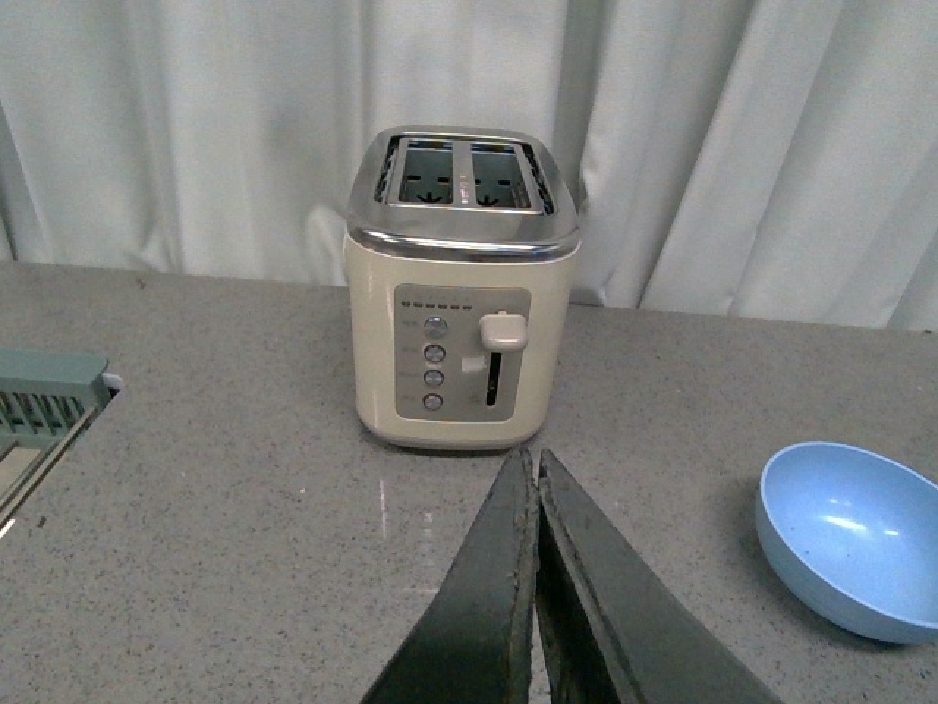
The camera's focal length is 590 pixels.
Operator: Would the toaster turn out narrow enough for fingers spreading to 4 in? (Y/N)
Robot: N
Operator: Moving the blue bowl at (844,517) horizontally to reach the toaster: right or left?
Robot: left
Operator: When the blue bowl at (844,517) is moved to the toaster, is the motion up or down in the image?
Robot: up
